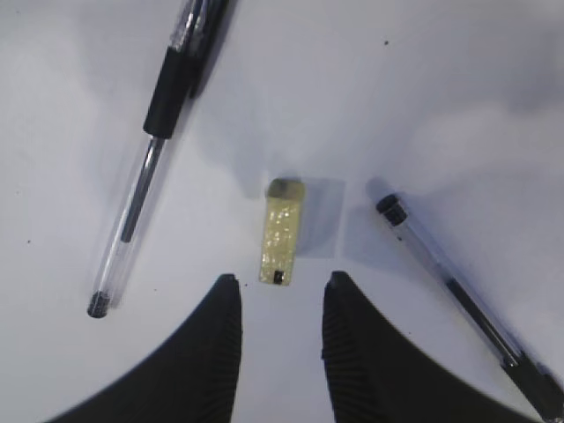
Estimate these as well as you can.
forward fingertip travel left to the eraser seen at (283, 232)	0.026 m.
